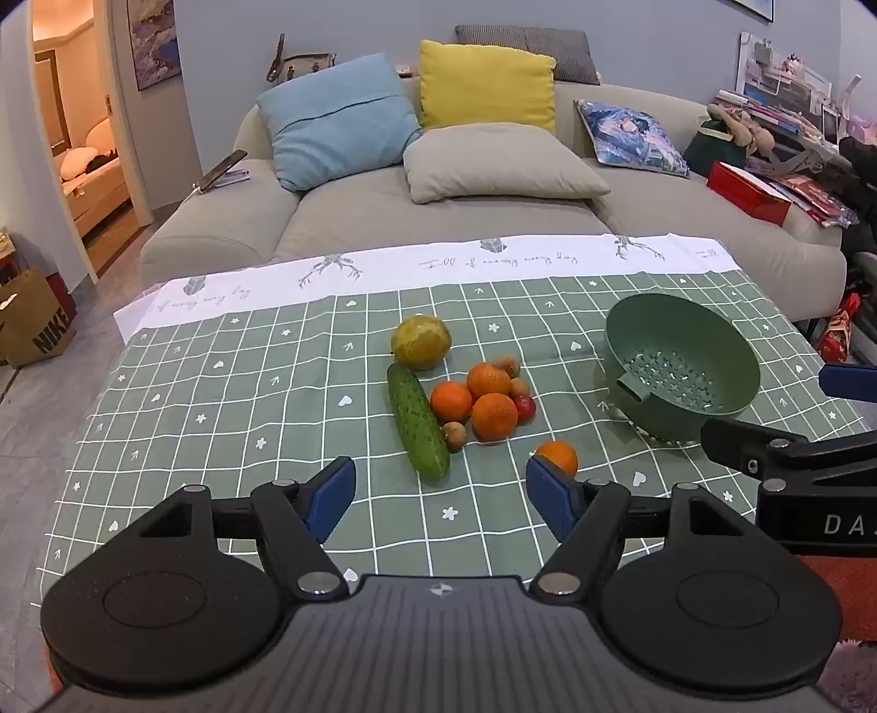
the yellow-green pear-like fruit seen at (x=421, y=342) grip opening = 6.4 centimetres
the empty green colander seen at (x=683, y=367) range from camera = 46.6 centimetres
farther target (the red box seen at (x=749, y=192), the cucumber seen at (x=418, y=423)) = The red box
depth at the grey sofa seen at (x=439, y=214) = 80.4 centimetres
